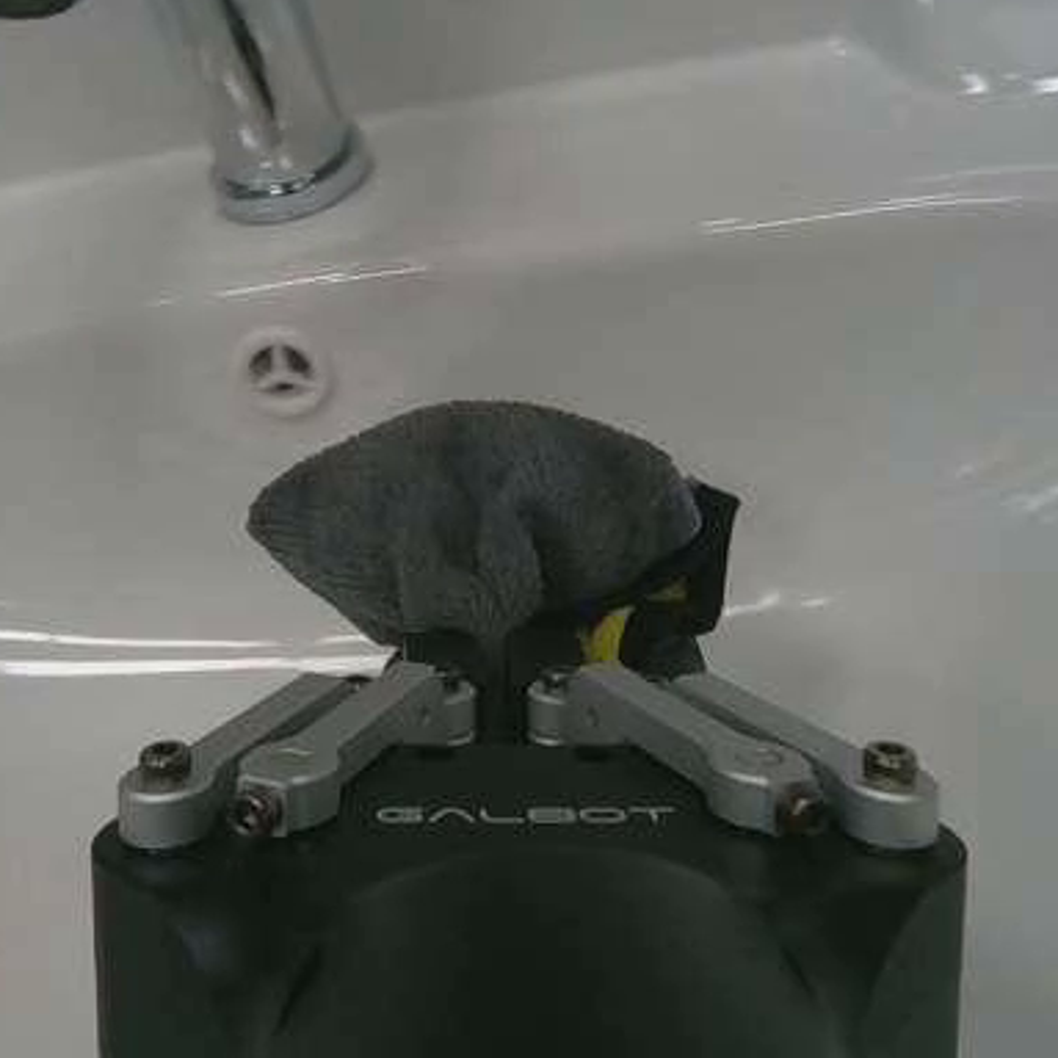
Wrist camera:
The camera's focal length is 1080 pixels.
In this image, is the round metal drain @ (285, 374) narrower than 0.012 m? Nope
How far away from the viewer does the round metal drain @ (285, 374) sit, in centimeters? Looks like 30.8 cm.
